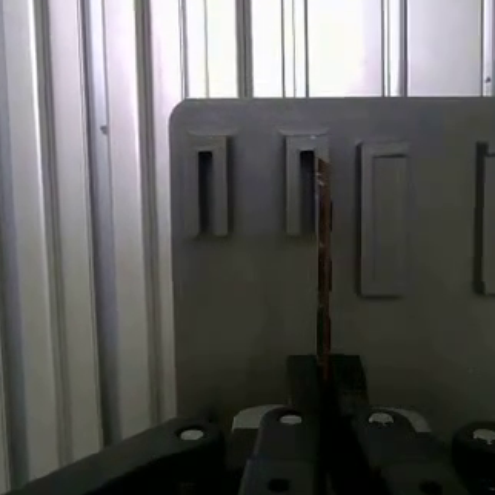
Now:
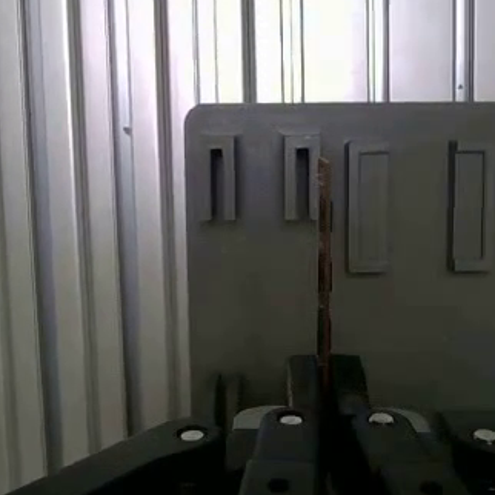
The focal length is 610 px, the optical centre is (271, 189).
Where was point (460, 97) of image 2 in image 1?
[488, 91]
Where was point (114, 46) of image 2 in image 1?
[88, 32]
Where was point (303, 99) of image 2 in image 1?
[307, 93]
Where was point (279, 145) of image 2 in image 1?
[279, 147]
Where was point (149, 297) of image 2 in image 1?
[129, 322]
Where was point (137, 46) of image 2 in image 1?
[114, 32]
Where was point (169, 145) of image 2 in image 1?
[152, 146]
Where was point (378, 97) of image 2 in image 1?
[394, 91]
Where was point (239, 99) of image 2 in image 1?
[232, 93]
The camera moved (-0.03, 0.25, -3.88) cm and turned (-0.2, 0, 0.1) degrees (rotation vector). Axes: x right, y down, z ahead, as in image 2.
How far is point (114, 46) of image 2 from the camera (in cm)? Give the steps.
Same point in image 1: (88, 32)
Lens distortion: small
Without the rotation = (88, 32) rotated by (0.2, 0, -0.1) degrees = (88, 30)
Parallax in x = 88 - 114 = -26 px
Pixels from centre = 88 - 271 = -183 px
Depth = (focal length * move right - pixels from centre * move ahead) / parallax = (610 * (-0.03) - (-183) * (-3.88)) / (-26) = (-18.3 - 710.04) / (-26) = -728.34 / (-26) = 28.0 cm
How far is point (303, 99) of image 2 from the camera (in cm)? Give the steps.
Same point in image 1: (307, 93)
Lens distortion: small
Without the rotation = (307, 93) rotated by (0.2, 0, -0.1) degrees = (307, 91)
Parallax in y = 91 - 99 = -8 px, too small to triangulate
Estimated depth: about 27.8 cm
